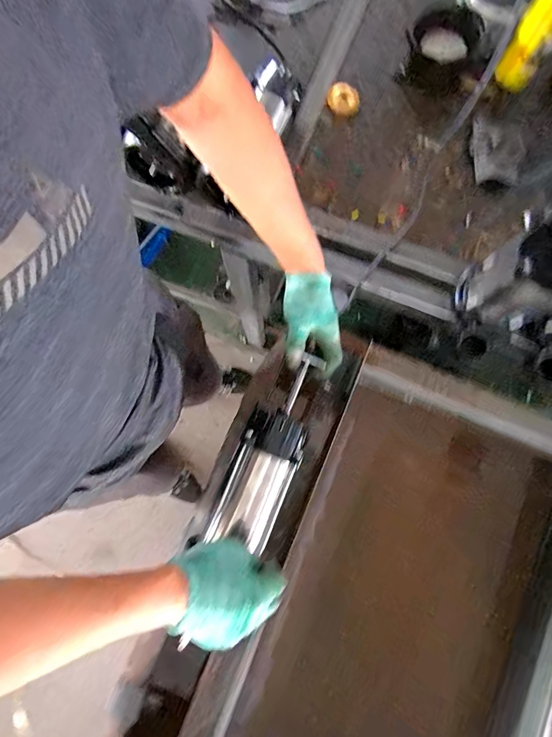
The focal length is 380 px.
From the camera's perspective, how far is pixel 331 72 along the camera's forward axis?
0.711 metres

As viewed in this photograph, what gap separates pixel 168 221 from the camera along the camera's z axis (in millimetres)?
680

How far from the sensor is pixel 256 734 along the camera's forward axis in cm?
68.5

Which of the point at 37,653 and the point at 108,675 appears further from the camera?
the point at 108,675

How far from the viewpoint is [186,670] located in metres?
0.654

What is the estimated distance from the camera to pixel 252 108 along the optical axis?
1.288 ft

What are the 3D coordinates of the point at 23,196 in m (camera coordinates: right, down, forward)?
(-0.148, -0.101, 0.224)

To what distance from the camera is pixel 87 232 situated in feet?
0.887

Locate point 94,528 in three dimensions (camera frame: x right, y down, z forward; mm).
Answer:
(-602, 531, 1258)

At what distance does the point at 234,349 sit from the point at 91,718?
1.037 meters

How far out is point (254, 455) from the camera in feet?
1.676

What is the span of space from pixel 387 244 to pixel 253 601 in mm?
570

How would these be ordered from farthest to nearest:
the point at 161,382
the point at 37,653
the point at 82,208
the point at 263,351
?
the point at 263,351 → the point at 161,382 → the point at 37,653 → the point at 82,208

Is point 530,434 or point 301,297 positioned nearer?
point 301,297

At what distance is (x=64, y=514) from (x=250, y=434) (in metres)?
1.065

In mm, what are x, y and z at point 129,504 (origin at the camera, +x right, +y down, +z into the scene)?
(-523, 484, 1358)

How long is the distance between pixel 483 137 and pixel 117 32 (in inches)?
26.25

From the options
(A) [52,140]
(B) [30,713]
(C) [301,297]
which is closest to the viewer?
(A) [52,140]

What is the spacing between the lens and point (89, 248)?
27.9cm

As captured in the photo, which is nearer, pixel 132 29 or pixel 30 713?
pixel 132 29

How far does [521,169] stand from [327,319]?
485 millimetres

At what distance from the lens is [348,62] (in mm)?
736

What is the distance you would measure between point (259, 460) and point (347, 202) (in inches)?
18.73
